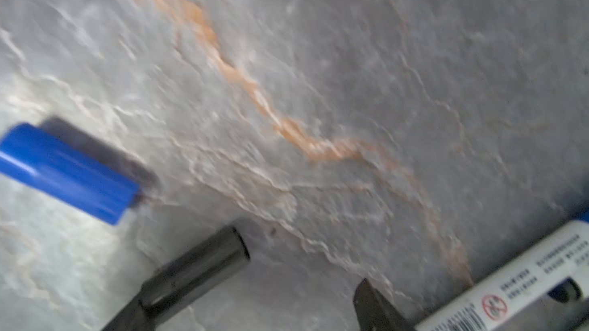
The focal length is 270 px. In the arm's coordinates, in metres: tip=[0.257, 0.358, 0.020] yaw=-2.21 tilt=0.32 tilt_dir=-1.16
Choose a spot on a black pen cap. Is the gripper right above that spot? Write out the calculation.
Black pen cap: at (201, 272)
Going straight down, the gripper lands at: (251, 288)
Error right in the picture ≈ -0.017 m
Error up in the picture ≈ 0.013 m
Picture right, in the arm's axes = (cos(yaw), sin(yaw)) = (cos(-2.21), sin(-2.21)) = (-0.597, -0.803)
Picture up, in the arm's axes = (-sin(yaw), cos(yaw)) = (0.803, -0.597)
Move = error right × picture right + error up × picture up = -0.017 × (-0.597, -0.803) + 0.013 × (0.803, -0.597) = (0.021, 0.006) m
Target = tip + move = (0.257, 0.358) + (0.021, 0.006) = (0.278, 0.364) m
Distance to move = √(0.021² + 0.006²) = 0.022 m
Lined up (within 0.02 m)? 0.022 ≥ 0.02, so no
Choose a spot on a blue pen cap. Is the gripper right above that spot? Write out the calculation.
Blue pen cap: at (63, 172)
Going straight down, the gripper lands at: (251, 288)
Error right in the picture ≈ -0.053 m
Error up in the picture ≈ 0.048 m
Picture right, in the arm's axes = (cos(yaw), sin(yaw)) = (cos(-2.21), sin(-2.21)) = (-0.597, -0.803)
Picture up, in the arm's axes = (-sin(yaw), cos(yaw)) = (0.803, -0.597)
Move = error right × picture right + error up × picture up = -0.053 × (-0.597, -0.803) + 0.048 × (0.803, -0.597) = (0.070, 0.014) m
Target = tip + move = (0.257, 0.358) + (0.070, 0.014) = (0.327, 0.372) m
Distance to move = √(0.070² + 0.014²) = 0.071 m
Lined up (within 0.02 m)? 0.071 ≥ 0.02, so no
